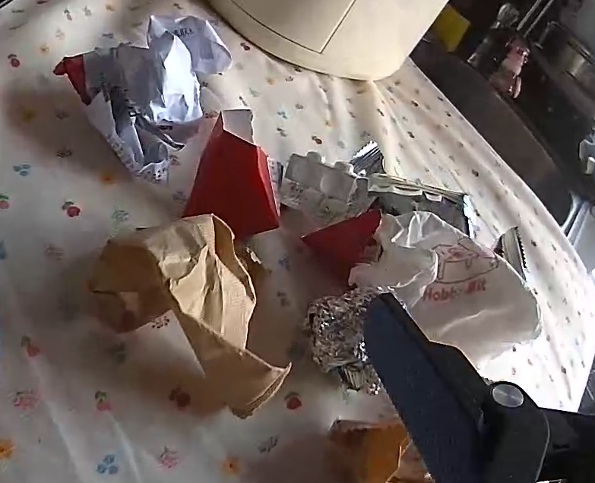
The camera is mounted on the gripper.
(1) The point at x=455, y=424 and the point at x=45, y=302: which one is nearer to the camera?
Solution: The point at x=455, y=424
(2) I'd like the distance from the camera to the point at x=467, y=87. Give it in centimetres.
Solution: About 71.3 cm
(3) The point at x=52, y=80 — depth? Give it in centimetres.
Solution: About 19.9 cm
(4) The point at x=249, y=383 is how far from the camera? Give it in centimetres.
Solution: About 14.3 cm
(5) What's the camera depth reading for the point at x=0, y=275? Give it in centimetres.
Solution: About 14.1 cm
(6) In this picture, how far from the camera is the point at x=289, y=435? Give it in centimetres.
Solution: About 17.4 cm
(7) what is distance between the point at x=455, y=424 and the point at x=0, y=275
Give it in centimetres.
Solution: About 14.8 cm
